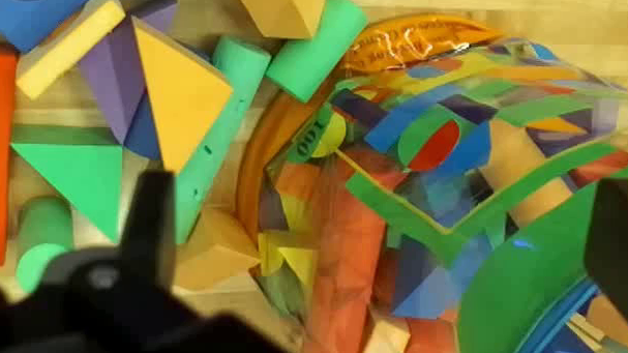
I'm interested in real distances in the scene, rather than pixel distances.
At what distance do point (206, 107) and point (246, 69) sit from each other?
53 millimetres

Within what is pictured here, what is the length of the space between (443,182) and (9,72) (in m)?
0.269

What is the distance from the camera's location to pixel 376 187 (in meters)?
0.432

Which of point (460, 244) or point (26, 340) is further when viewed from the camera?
point (460, 244)

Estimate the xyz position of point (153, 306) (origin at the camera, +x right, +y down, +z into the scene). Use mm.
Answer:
(-23, 18, 107)

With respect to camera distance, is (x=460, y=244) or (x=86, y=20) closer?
(x=460, y=244)

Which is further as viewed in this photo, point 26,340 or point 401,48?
point 401,48

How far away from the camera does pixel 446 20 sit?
56.3 centimetres

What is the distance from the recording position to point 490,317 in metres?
0.338

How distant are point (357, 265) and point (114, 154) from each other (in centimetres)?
17.5

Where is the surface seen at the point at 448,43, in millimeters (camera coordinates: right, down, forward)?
(94, -94, 537)

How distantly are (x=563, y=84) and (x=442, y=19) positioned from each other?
0.135 m

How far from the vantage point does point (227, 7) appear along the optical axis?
520mm

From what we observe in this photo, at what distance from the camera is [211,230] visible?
545 mm

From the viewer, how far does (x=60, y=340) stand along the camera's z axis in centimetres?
10.7

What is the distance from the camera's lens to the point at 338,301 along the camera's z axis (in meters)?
0.488

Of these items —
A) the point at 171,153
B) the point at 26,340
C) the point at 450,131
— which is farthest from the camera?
the point at 171,153

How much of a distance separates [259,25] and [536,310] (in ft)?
0.851

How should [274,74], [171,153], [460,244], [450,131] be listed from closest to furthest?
[460,244], [450,131], [171,153], [274,74]

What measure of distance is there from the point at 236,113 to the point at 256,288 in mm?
171

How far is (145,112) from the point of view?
0.491 m

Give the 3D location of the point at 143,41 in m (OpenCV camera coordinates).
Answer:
(-0.102, -0.080, 0.442)

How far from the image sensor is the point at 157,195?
140mm
